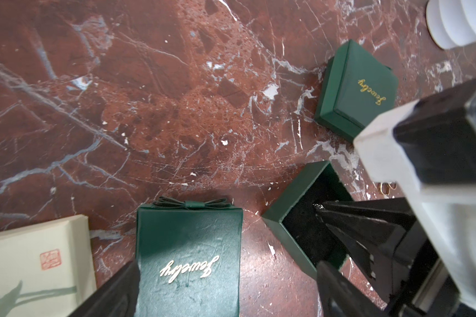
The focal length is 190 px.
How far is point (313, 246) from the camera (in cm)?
19.3
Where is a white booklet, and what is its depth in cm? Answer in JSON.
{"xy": [29, 278], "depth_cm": 10.0}
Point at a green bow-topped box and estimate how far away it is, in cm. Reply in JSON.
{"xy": [359, 86], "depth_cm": 20.1}
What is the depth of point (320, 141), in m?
0.226
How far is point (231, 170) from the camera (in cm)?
18.4
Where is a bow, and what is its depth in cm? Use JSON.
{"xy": [167, 203], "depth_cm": 14.6}
